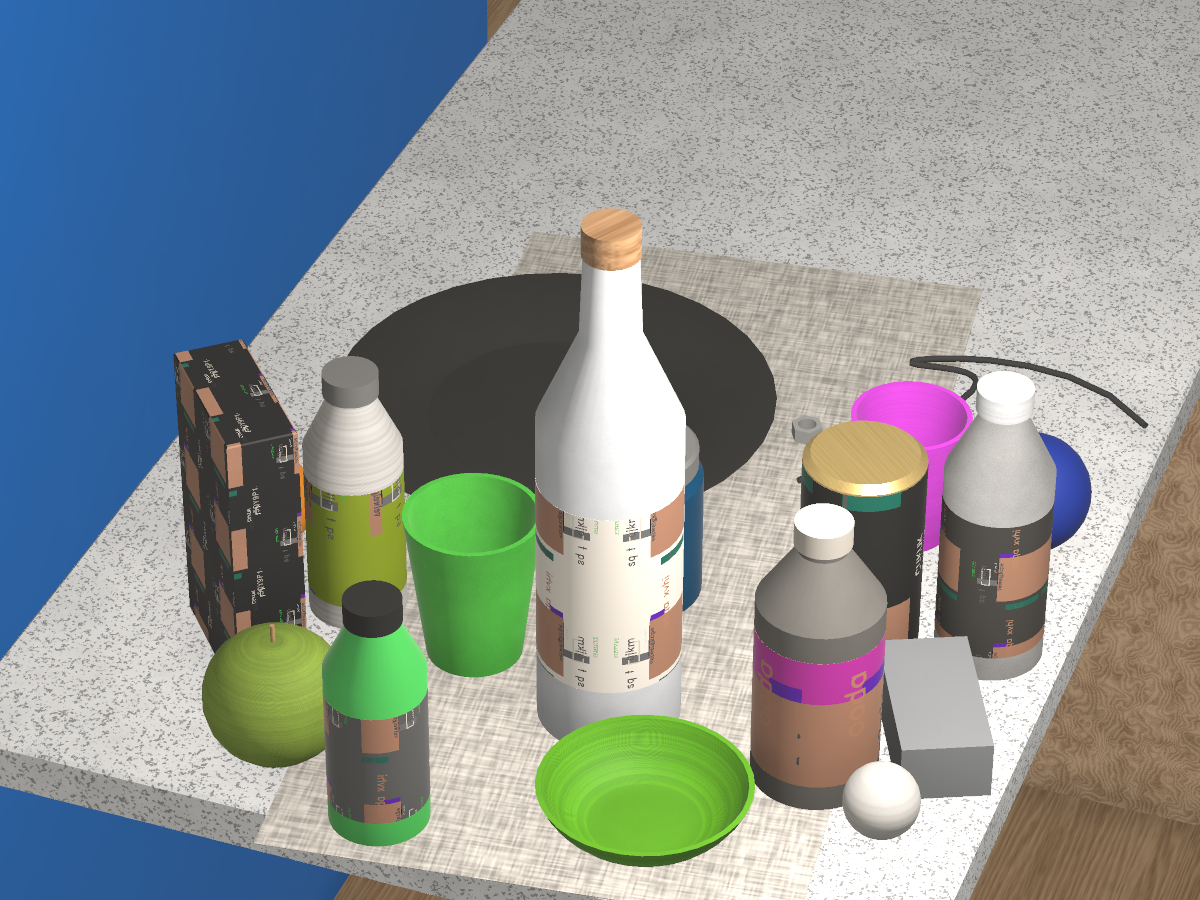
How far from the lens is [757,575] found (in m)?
2.37

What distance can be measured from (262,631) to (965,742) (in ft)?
1.20

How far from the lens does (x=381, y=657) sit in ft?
6.96

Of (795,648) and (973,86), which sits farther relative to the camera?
(973,86)

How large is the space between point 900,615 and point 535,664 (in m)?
0.20

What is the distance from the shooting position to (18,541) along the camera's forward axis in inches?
110.90

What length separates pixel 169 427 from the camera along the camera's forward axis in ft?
9.91

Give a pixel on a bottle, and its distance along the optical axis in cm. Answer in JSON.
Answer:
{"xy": [376, 721], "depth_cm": 213.1}

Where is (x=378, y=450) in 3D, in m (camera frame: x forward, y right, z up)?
(2.266, -0.117, 0.000)

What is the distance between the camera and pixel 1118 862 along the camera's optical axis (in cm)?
361.2

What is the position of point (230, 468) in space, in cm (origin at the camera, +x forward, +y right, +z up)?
(218.2, -18.7, -0.9)

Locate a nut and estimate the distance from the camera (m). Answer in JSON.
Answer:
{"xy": [805, 428], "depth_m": 2.477}

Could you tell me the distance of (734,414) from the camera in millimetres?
2469

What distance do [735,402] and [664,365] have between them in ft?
0.21

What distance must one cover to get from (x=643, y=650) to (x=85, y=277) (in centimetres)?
75.4

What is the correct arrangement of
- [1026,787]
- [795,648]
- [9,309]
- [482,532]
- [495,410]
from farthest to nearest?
[1026,787]
[9,309]
[495,410]
[482,532]
[795,648]

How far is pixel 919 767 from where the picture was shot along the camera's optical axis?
2.20 m

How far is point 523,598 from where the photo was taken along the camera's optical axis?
89.43 inches

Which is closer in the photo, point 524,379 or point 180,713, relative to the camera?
point 180,713
